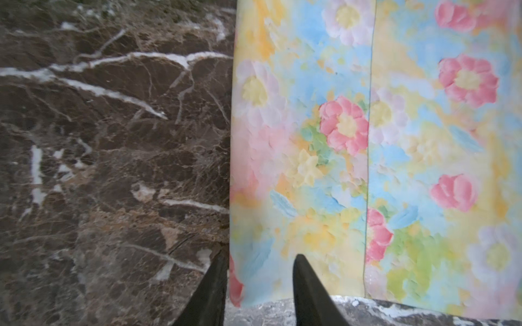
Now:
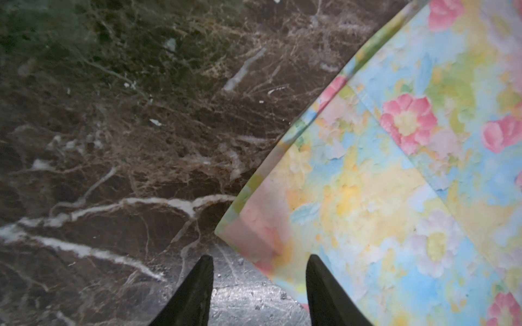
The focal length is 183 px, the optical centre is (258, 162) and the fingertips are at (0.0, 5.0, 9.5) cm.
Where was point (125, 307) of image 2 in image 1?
[132, 138]
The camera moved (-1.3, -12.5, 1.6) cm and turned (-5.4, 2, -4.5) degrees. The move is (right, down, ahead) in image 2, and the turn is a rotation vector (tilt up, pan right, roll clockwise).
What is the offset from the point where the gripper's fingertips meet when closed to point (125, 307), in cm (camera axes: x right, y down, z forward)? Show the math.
Same point in image 1: (132, 138)
Lens distortion: small
Without the rotation = (132, 138) rotated by (5.4, -2, 4.5) degrees = (123, 109)
Parallax in y = 109 - 307 = -198 px
Pixels from centre = 109 - 162 = -53 px
Depth = (focal length * move down - pixels from centre * move ahead) / parallax = (183 * (-12.5) - (-53) * 1.6) / (-198) = (-2287.5 - (-84.8)) / (-198) = -2202.7 / (-198) = 11.1 cm
Right of the camera ≈ -8.1 cm
Down from the camera ≈ 8.3 cm
From the fingertips = (right, down, depth) - fingertips = (-8.1, 8.3, 11.1) - (0.0, 5.0, 9.5) = (-8.1, 3.3, 1.6) cm
Between the fingers? no
